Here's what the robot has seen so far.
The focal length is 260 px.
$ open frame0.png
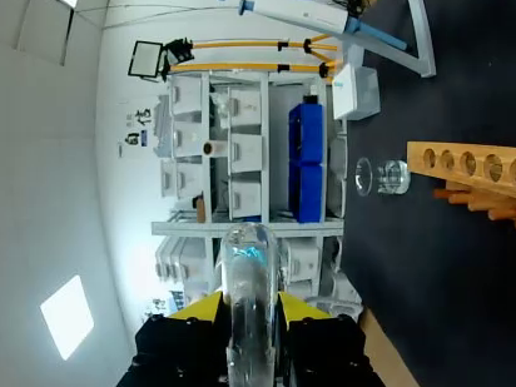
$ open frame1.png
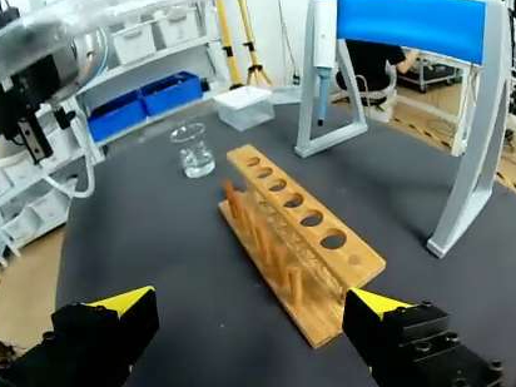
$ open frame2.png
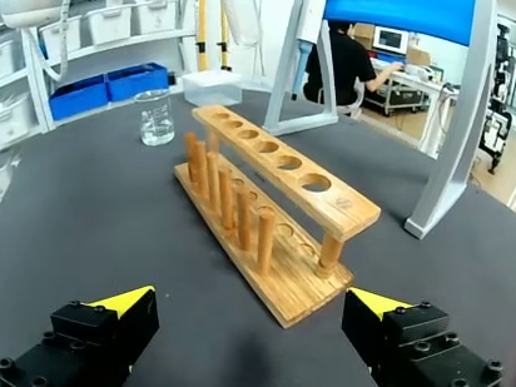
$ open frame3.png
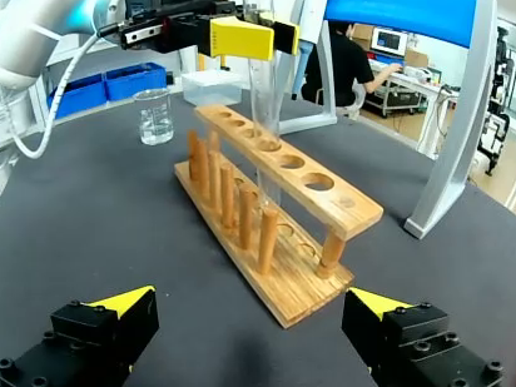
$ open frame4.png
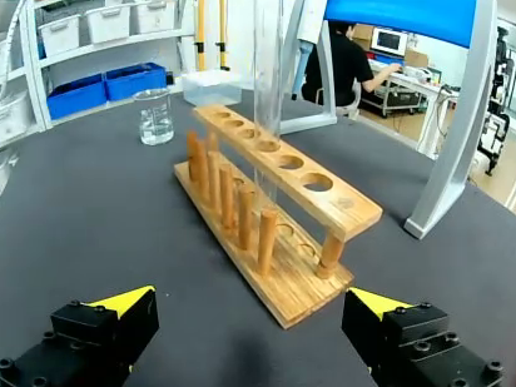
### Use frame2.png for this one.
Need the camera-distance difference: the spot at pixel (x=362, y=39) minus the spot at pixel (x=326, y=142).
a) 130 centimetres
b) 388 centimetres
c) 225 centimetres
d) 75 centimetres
c)

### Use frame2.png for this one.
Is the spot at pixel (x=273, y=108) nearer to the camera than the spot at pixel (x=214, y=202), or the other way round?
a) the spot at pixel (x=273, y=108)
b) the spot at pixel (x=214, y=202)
b)

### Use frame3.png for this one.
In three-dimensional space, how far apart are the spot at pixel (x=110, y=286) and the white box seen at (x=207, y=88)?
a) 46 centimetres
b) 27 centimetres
a)

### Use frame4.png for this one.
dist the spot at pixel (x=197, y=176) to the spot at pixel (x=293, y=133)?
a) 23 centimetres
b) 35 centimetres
a)

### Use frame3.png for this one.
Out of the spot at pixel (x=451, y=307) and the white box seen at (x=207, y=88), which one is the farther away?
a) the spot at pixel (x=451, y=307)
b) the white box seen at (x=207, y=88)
b)

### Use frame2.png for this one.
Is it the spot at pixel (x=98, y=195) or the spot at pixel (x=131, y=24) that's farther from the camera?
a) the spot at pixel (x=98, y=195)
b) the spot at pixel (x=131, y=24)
b)

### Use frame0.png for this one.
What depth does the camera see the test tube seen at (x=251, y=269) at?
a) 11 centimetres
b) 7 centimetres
a)

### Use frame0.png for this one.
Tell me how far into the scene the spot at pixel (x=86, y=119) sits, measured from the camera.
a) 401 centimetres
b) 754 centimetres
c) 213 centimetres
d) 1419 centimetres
c)

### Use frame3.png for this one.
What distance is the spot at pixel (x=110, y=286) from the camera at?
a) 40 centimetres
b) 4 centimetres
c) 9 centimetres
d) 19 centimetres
d)

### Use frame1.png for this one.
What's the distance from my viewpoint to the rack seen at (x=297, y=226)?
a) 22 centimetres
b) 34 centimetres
a)

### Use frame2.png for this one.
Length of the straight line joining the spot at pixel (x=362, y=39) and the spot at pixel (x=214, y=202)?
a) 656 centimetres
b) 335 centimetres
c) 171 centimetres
b)

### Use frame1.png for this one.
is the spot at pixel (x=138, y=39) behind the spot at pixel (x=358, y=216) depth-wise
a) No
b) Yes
b)

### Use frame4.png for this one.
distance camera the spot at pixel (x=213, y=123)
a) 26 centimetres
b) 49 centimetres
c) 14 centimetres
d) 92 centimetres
a)

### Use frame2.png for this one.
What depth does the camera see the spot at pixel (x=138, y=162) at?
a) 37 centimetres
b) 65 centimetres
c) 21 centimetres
a)

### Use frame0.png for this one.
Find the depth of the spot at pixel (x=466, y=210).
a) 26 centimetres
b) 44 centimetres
a)

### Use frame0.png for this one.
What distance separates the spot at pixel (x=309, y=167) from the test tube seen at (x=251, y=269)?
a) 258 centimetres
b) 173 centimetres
b)

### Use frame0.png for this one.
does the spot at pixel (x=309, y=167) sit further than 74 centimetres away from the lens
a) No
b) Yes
b)

